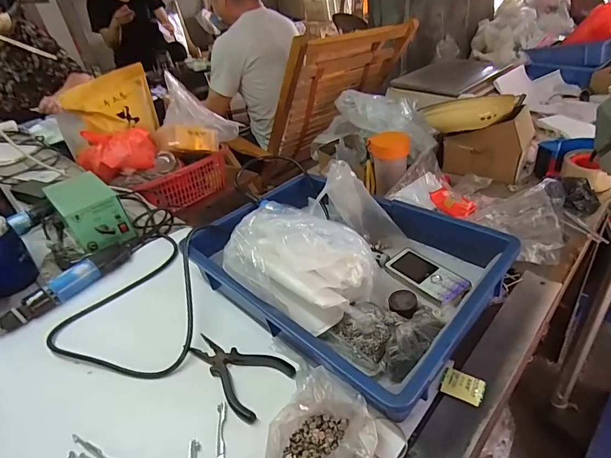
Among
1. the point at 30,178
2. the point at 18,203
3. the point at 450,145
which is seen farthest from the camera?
the point at 30,178

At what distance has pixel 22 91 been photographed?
7.500 feet

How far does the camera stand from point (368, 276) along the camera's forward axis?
1.662ft

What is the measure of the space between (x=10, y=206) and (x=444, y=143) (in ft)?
3.264

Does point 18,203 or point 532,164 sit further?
point 18,203

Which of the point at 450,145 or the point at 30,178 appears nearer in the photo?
the point at 450,145

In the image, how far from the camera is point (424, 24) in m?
1.547

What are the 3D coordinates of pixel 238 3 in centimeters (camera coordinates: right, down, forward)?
(-27.3, -94.3, 170.7)

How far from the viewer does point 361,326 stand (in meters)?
0.479

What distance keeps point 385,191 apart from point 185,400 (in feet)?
1.715

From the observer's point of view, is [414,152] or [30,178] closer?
[414,152]

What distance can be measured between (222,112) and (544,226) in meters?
1.438

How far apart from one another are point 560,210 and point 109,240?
32.77 inches

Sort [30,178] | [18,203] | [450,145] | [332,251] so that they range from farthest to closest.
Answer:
[30,178], [18,203], [450,145], [332,251]

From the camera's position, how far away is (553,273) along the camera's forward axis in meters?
0.581

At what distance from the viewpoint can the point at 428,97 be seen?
110.6cm

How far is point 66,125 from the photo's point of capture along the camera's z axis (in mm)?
1213

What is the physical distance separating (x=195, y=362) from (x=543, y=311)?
47.4cm

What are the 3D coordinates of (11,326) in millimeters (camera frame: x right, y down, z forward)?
(-437, 146, 645)

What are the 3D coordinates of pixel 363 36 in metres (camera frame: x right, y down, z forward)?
(0.205, -0.667, 1.375)

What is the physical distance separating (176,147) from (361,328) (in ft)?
2.416

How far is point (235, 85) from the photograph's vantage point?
5.595ft

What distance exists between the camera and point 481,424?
40.3 cm
